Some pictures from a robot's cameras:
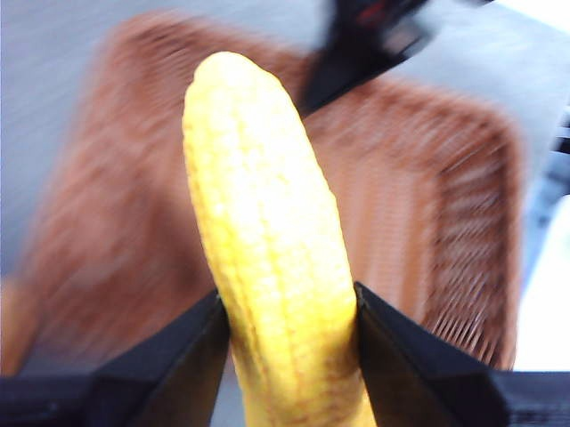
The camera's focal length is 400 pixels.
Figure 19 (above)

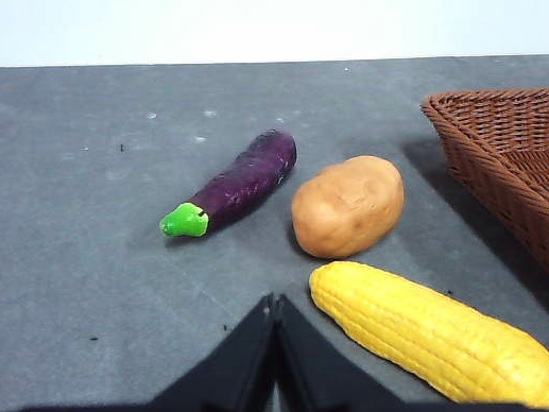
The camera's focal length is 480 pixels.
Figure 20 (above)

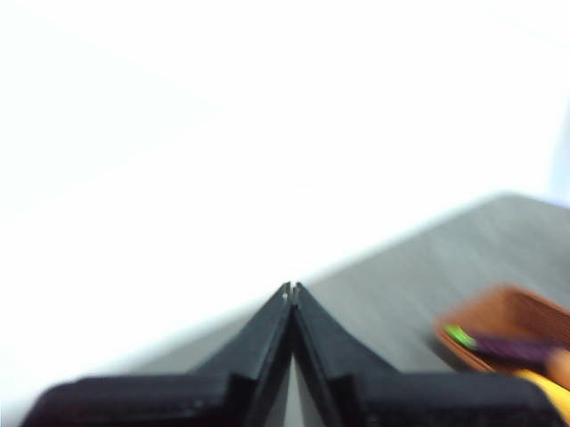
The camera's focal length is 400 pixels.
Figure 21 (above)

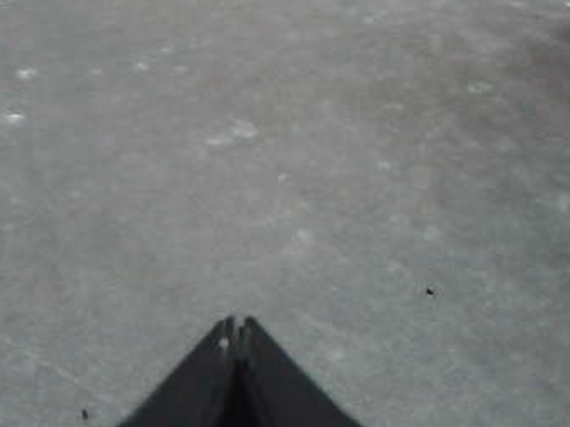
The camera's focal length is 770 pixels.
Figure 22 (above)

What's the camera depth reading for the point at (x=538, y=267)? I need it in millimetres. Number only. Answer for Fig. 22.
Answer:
338
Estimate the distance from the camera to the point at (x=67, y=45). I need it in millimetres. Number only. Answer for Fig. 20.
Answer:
680
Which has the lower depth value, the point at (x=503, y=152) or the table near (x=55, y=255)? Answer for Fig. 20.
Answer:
table near (x=55, y=255)
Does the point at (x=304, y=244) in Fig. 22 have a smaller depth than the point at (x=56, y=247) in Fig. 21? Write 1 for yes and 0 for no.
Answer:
1
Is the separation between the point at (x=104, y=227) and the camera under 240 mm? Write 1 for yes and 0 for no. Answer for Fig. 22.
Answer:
0
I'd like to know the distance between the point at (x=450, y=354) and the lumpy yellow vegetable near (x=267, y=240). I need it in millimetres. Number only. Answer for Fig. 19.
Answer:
46
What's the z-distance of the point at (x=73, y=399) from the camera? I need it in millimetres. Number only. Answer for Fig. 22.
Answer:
282
